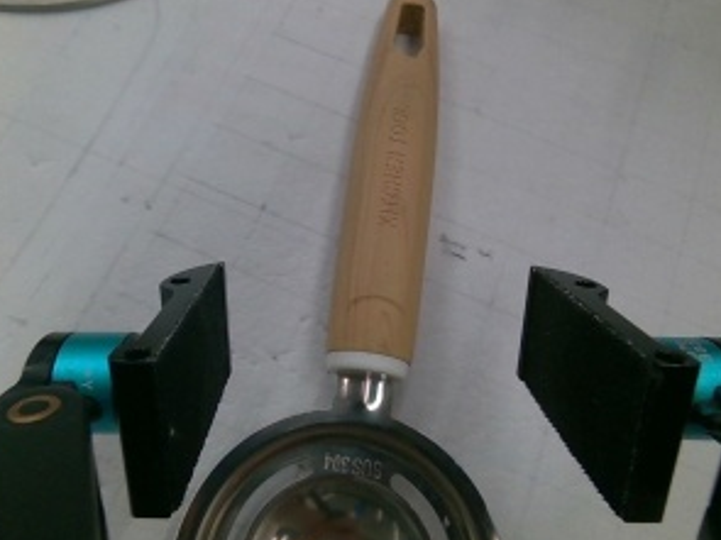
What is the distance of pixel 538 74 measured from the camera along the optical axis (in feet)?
0.59

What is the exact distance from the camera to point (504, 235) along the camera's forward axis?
0.16 meters

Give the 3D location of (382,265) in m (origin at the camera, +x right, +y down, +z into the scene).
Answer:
(0.005, -0.001, 0.132)

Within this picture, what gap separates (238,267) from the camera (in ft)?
0.48

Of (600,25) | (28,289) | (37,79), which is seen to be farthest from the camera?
(600,25)

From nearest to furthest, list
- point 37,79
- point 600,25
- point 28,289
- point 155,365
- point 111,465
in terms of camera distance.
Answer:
point 155,365 → point 111,465 → point 28,289 → point 37,79 → point 600,25

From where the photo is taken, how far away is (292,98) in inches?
6.55

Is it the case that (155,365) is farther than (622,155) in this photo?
No

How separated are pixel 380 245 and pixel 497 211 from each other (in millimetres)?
47

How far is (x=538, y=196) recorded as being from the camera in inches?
6.49

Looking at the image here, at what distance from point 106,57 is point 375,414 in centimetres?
13.8

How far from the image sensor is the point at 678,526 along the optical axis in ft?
0.45

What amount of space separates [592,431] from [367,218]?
75mm

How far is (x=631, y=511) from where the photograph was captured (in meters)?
0.07

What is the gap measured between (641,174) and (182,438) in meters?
0.16

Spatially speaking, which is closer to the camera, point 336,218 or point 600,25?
point 336,218

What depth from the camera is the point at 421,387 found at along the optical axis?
142 mm

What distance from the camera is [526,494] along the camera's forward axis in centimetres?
13.6

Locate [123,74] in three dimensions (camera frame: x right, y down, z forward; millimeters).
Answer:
(-75, -62, 163)

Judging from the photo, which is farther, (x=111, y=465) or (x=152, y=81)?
(x=152, y=81)

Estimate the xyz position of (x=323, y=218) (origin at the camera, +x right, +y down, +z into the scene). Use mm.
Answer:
(-11, -15, 154)

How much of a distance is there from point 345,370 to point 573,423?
0.178 feet

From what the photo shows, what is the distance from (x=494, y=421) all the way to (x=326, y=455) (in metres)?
0.05
